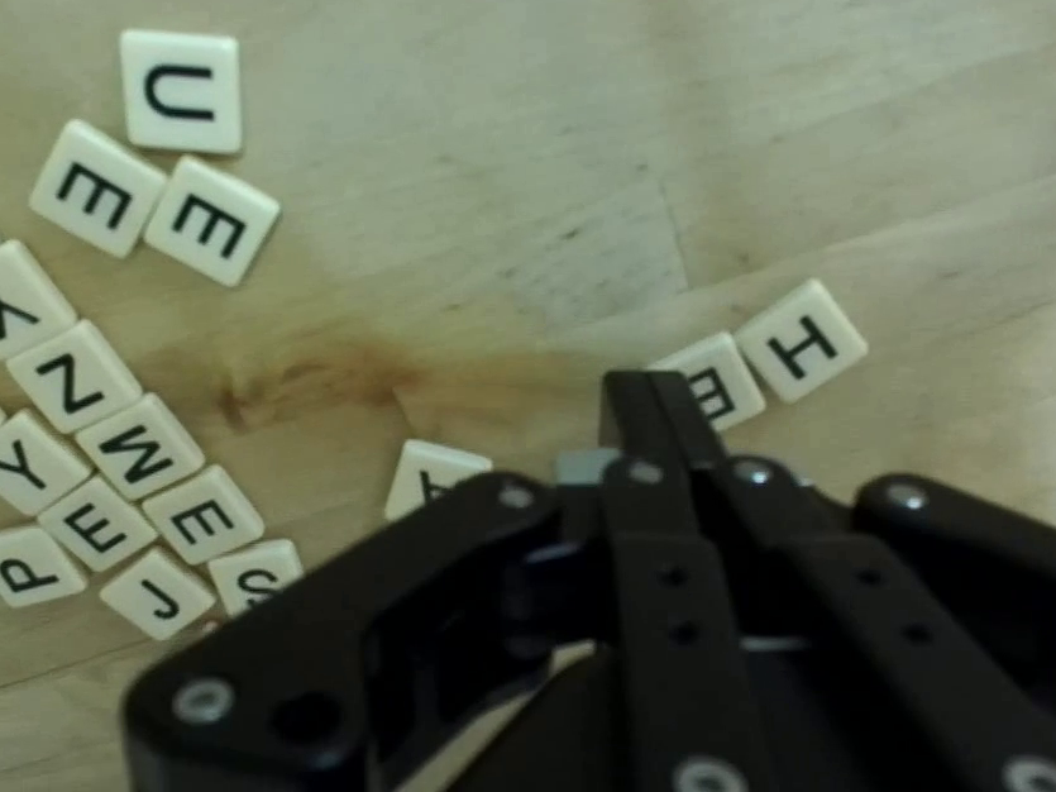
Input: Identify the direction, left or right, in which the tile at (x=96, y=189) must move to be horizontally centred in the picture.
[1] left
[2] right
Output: 2
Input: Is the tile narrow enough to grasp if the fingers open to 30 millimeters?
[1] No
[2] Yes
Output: 2
